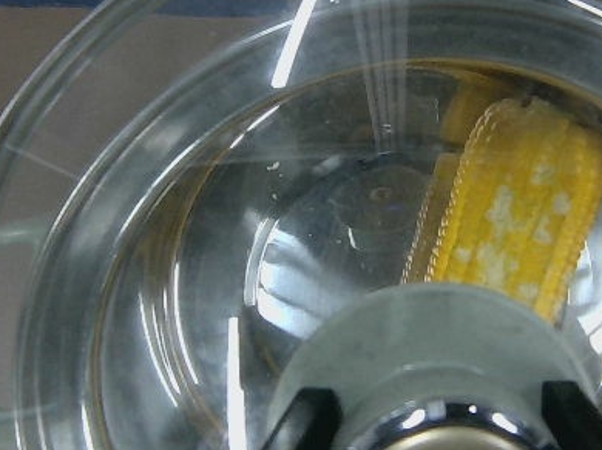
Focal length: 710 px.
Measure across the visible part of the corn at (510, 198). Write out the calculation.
True size: about 6.1 cm
Endpoints: (434, 174), (589, 224)
Apparent size = sqrt((589 - 434)^2 + (224 - 174)^2) = 163 px
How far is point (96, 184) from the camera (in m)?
0.197
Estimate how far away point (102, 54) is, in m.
0.183
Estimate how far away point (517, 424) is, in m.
0.126
